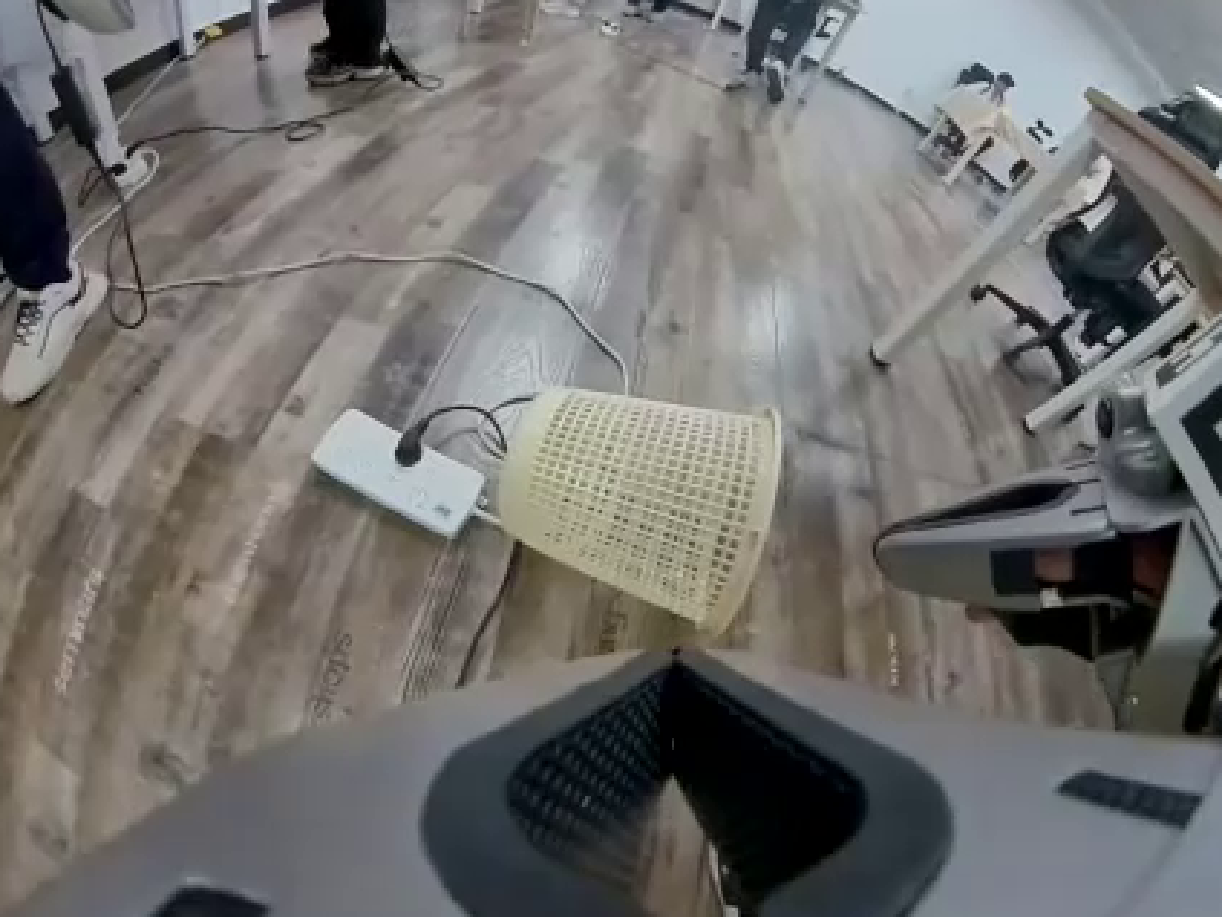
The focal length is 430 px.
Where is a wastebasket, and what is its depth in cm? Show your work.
Position in the image: (638, 497)
Edge pixels: (509, 446), (769, 533)
Span in pixels = √((769 − 509)² + (533 − 446)²) = 274 px
Physical span ≈ 26.1 cm
Distance from the camera = focal length × physical span ÷ span in pixels = 430 × 26.1 ÷ 274 = 41.0 cm
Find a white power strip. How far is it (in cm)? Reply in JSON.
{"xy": [390, 471], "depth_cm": 49.4}
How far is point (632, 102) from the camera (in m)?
1.461
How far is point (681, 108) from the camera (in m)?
1.592
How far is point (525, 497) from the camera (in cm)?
41.8
